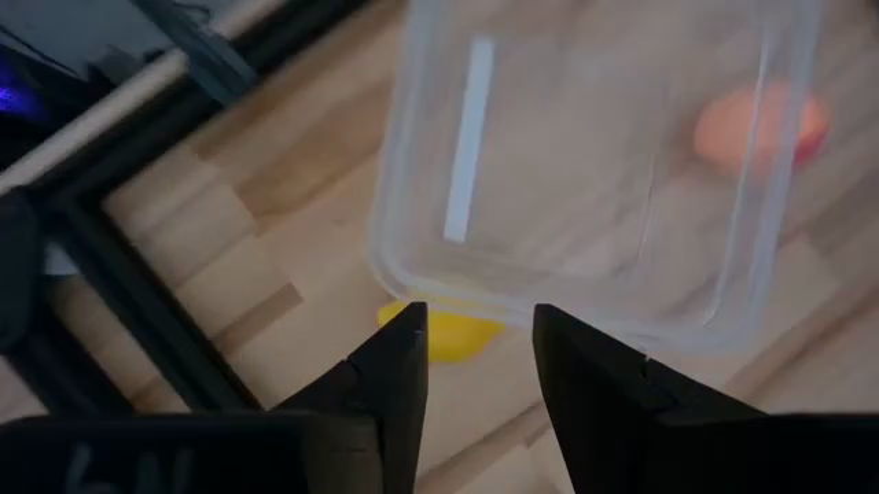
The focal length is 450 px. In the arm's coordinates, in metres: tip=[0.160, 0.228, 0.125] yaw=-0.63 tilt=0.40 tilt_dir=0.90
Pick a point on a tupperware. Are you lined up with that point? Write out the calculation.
Tupperware: at (591, 163)
Spot straight below the gripper: (457, 297)
Gap right in the image ~ 0.075 m
Gap up in the image ~ 0.075 m
Image right, in the arm's axes = (cos(yaw), sin(yaw)) = (cos(-0.63), sin(-0.63)) = (0.808, -0.589)
Image up, in the arm's axes = (-sin(yaw), cos(yaw)) = (0.589, 0.808)
Move = gap right * image right + gap up * image up = 0.075 * (0.808, -0.589) + 0.075 * (0.589, 0.808) = (0.105, 0.016) m
Target = tip + move = (0.160, 0.228) + (0.105, 0.016) = (0.265, 0.244) m
Distance to move = sqrt(0.105**2 + 0.016**2) = 0.106 m
Lined up (within 0.02 m)? 0.106 >= 0.02, so no
